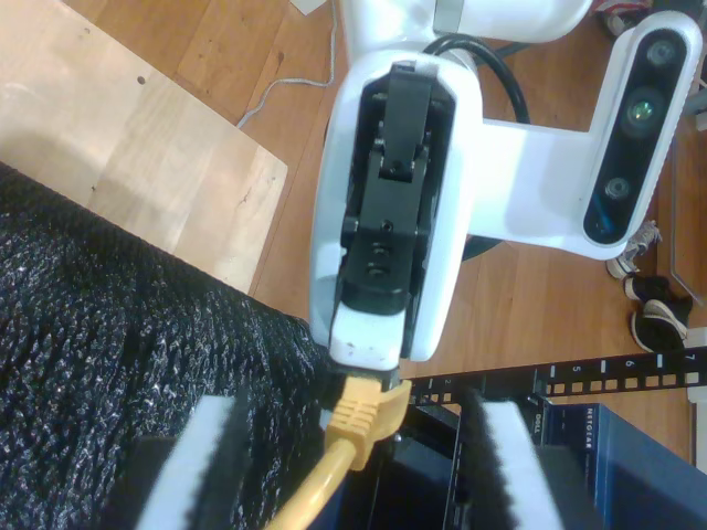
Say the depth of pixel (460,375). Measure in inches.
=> 25.1
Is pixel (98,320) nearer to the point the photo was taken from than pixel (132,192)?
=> Yes.
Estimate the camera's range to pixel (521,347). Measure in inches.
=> 85.9
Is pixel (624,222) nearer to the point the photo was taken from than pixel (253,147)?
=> Yes.
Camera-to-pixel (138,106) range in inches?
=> 24.6
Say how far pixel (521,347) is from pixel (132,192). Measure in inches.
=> 69.5
